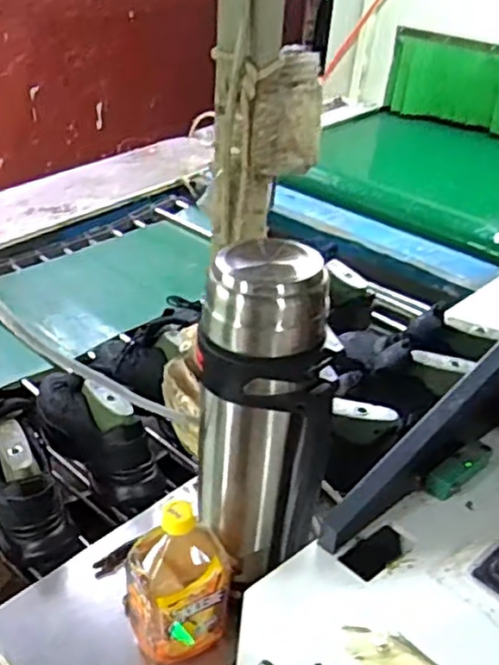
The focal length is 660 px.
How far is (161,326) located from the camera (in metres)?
1.056

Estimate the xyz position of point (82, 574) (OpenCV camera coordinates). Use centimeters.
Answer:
(-20.5, 29.8, 76.0)

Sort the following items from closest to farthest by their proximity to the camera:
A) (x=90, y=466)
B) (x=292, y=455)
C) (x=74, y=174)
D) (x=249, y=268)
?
(x=249, y=268)
(x=292, y=455)
(x=90, y=466)
(x=74, y=174)

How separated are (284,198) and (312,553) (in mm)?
1424

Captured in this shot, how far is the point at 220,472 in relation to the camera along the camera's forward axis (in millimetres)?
655

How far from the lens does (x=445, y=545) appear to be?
0.663 meters

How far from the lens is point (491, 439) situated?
80.6 centimetres

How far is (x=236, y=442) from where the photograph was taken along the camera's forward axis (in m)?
0.634

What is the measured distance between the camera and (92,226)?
1.824 meters

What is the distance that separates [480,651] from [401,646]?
73mm

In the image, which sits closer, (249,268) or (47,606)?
(249,268)

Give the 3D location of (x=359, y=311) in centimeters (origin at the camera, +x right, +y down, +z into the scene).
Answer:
(19.8, -2.6, 128.8)

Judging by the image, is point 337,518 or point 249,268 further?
point 337,518

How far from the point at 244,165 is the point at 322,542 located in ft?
1.180

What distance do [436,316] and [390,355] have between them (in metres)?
0.130

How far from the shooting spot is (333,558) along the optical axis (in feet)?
2.078

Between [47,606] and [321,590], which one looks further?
[47,606]

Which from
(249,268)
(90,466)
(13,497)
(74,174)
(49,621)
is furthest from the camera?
(74,174)

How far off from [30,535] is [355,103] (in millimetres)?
2393

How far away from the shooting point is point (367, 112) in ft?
9.206

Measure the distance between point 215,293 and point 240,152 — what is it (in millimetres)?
141

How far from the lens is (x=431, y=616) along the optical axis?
0.587 meters

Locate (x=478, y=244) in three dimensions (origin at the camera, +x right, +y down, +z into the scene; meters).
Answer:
(0.567, -0.198, 1.826)
